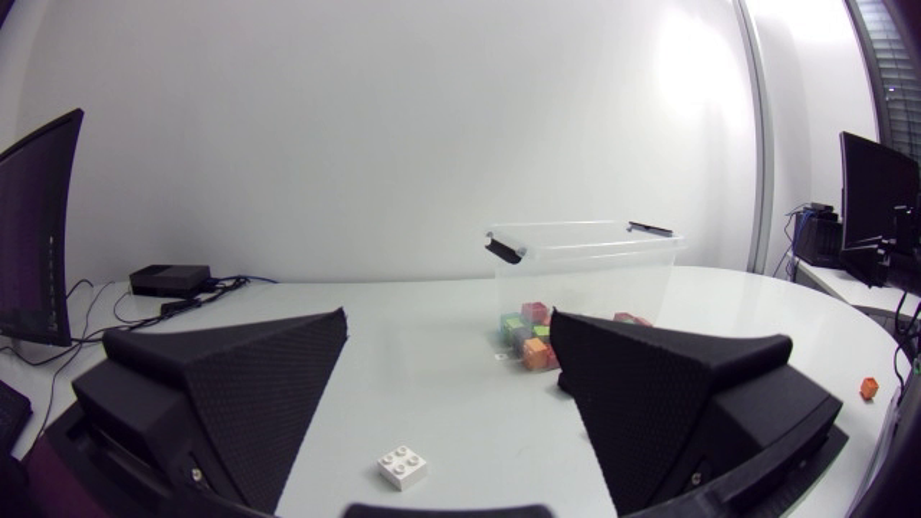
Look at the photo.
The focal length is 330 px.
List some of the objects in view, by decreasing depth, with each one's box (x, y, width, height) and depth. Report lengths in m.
1. red cube: [521, 302, 27, 22]; 0.399 m
2. orange cube: [524, 338, 24, 32]; 0.398 m
3. clear plastic box: [486, 222, 199, 146]; 0.375 m
4. white toy brick: [377, 446, 50, 45]; 0.227 m

